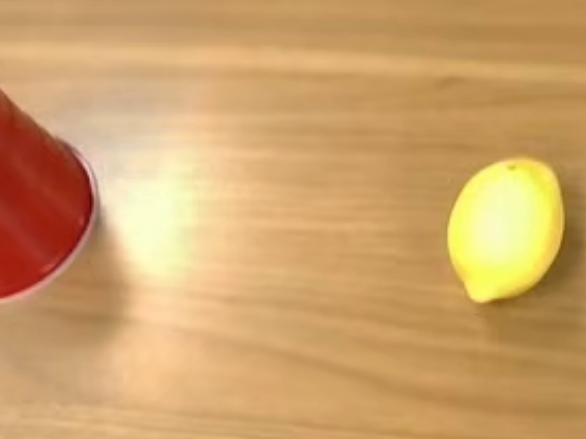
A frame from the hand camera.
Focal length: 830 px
In this photo, of the spot at pixel (386, 374) and the spot at pixel (243, 5), the one closer to the camera is the spot at pixel (386, 374).
The spot at pixel (86, 33) lies at a distance from the spot at pixel (386, 374) of about 263 millimetres.
The camera sees the spot at pixel (18, 120) at a depth of 382 millimetres.
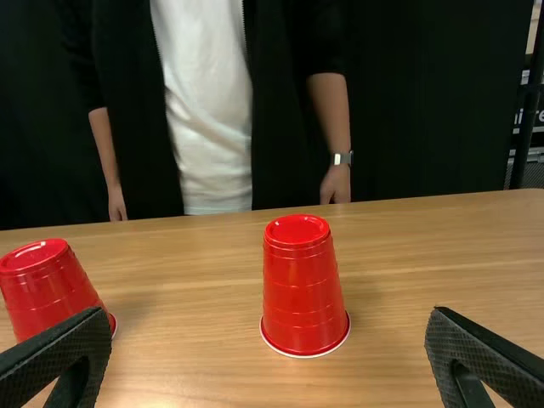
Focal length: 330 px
In this photo, of the spot at pixel (525, 17) and the spot at pixel (272, 389), the one closer to the camera is the spot at pixel (272, 389).
The spot at pixel (299, 198) lies at a distance from the spot at pixel (336, 164) of about 100 millimetres.
The camera sees the spot at pixel (510, 45) at a depth of 701 millimetres.
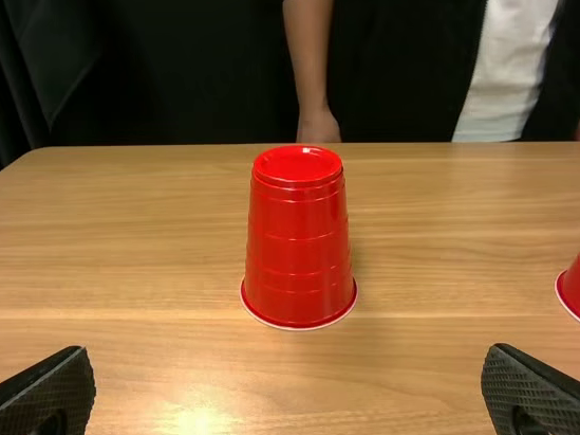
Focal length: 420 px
In this photo, of the spot at pixel (183, 153) and the spot at pixel (466, 186), the one closer to the camera is the spot at pixel (466, 186).
The spot at pixel (232, 120) lies at a distance from the spot at pixel (283, 227) of about 444 millimetres.
The camera sees the spot at pixel (103, 287) at a depth of 345 millimetres.
